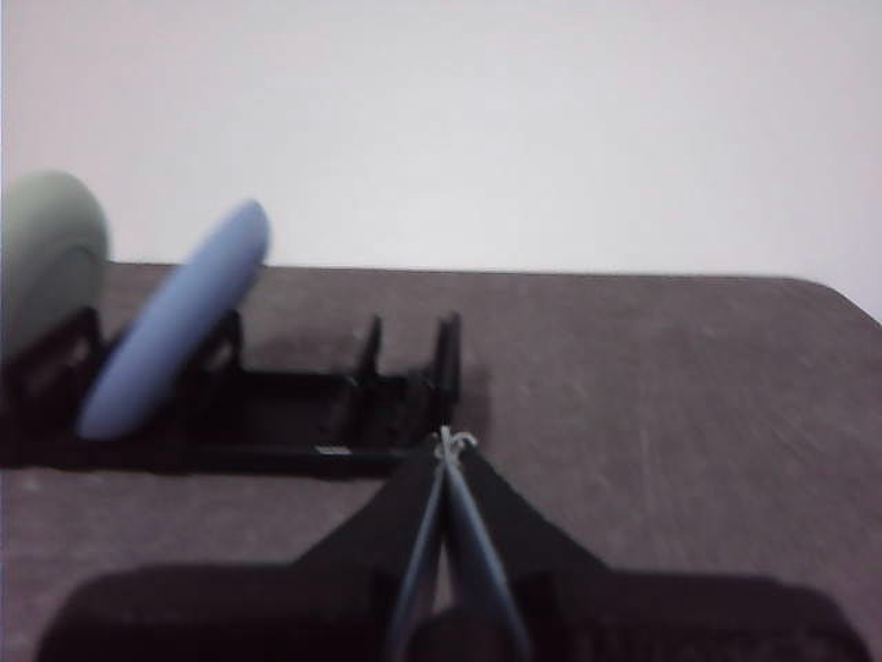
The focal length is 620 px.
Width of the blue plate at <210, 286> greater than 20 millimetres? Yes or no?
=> Yes
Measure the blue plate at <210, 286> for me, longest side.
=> 183 millimetres
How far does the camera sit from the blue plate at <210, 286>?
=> 383 millimetres
